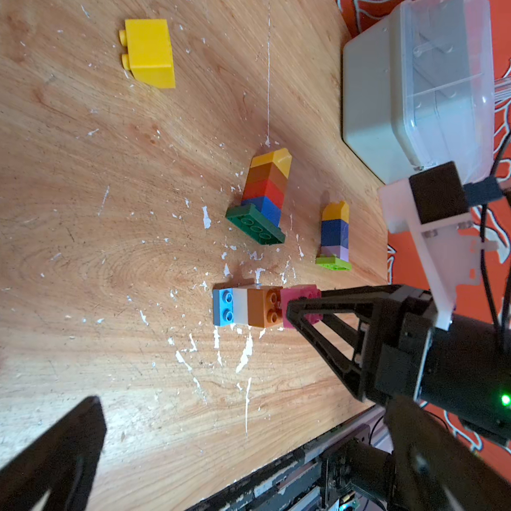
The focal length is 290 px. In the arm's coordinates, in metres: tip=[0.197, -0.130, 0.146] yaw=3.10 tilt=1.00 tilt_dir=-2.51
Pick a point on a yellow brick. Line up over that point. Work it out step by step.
Yellow brick: pixel (147, 39)
Going straight down, the gripper lands at: (80, 346)
Gap right in the image: about 0.028 m
Gap up in the image: about 0.199 m
Image right, in the arm's axes = (cos(yaw), sin(yaw)) = (cos(3.10), sin(3.10)) = (-0.999, 0.042)
Image up, in the arm's axes = (-sin(yaw), cos(yaw)) = (-0.042, -0.999)
Move = gap right * image right + gap up * image up = 0.028 * (-0.999, 0.042) + 0.199 * (-0.042, -0.999) = (-0.036, -0.198) m
Goal = tip + move = (0.197, -0.130) + (-0.036, -0.198) = (0.161, -0.328) m
Length of the move = sqrt((-0.036)^2 + (-0.198)^2) = 0.201 m
Already lined up (within 0.02 m)? 0.201 >= 0.02, so no
